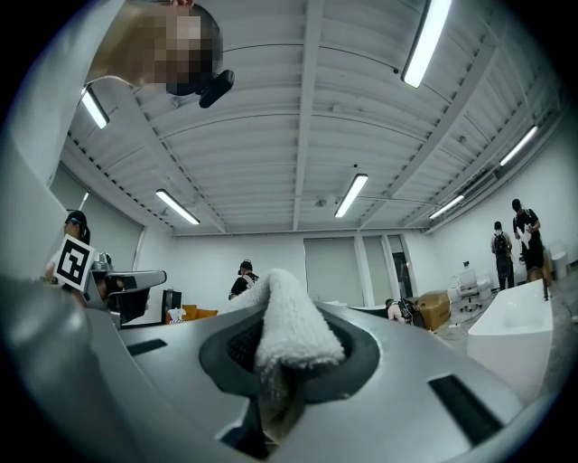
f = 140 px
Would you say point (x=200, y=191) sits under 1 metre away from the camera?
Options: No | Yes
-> No
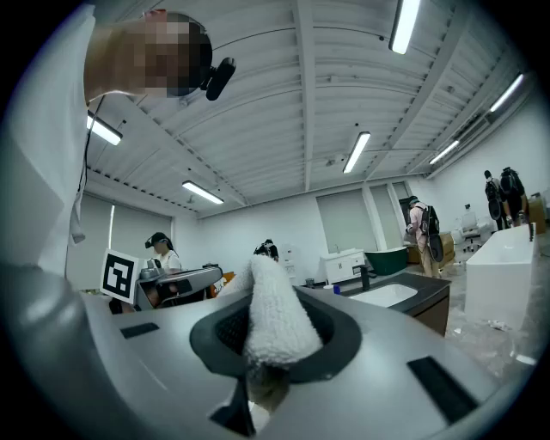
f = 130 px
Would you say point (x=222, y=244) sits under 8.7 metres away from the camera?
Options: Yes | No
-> Yes
